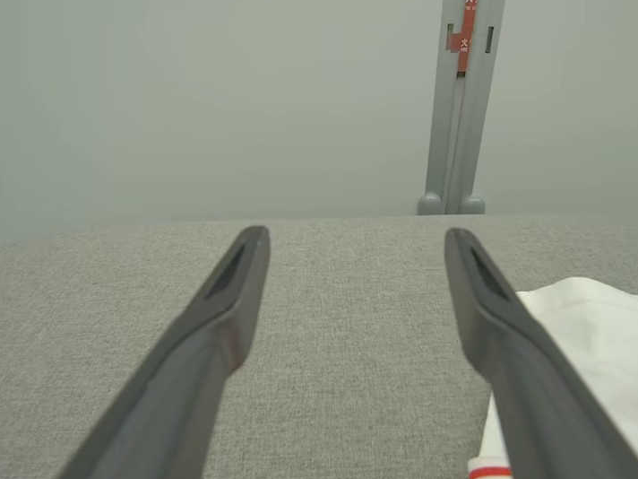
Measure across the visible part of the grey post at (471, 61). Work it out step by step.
Physical size ≈ 8.1 cm
Edge pixels: (438, 58), (494, 64)
Apparent size = sqrt((494 - 438)^2 + (64 - 58)^2) = 56 px
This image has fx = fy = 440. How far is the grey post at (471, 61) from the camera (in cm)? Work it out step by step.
Depth = focal length * physical size / apparent size = 440 * 8.1 / 56 = 63.6 cm
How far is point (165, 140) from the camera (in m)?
0.663
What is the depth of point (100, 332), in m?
0.270
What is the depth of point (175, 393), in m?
0.065
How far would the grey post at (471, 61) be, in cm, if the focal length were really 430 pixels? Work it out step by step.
Depth = focal length * physical size / apparent size = 430 * 8.1 / 56 = 62.2 cm
